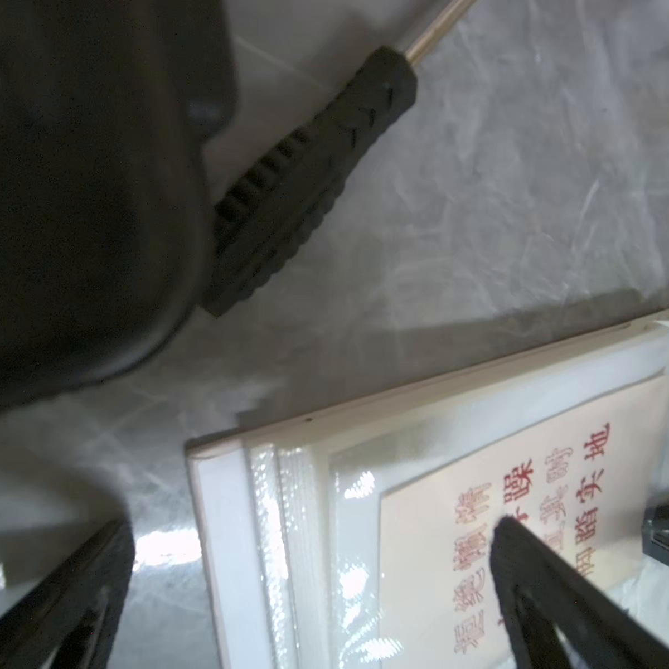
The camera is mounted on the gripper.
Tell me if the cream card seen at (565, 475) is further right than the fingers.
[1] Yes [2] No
1
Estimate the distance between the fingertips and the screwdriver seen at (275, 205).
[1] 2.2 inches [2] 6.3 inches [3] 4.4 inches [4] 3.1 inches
4
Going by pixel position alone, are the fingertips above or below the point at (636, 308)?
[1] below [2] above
1
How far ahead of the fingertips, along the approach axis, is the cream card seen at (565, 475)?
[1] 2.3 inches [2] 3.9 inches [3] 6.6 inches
1
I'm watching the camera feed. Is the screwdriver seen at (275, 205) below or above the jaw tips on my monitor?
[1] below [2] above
2
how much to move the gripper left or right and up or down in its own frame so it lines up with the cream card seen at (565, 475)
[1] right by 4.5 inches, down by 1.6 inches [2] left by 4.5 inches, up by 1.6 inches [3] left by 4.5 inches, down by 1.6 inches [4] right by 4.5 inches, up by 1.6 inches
1
